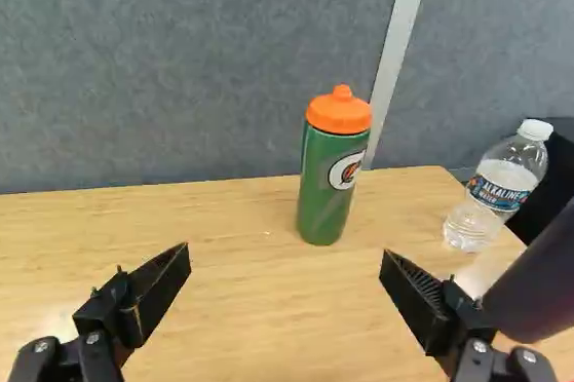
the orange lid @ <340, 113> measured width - 0.065 m
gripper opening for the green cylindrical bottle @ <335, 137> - 0.067 m
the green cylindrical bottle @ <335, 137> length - 0.220 m
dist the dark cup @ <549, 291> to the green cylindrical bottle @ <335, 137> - 0.255 m
